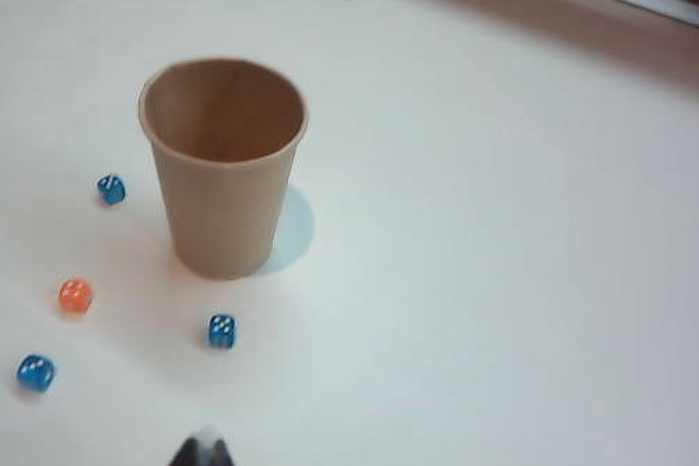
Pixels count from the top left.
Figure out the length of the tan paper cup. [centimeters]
10.4 cm
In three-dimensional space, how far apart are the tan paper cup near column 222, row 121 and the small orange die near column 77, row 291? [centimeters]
10.8 cm
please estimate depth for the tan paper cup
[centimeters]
31.6 cm
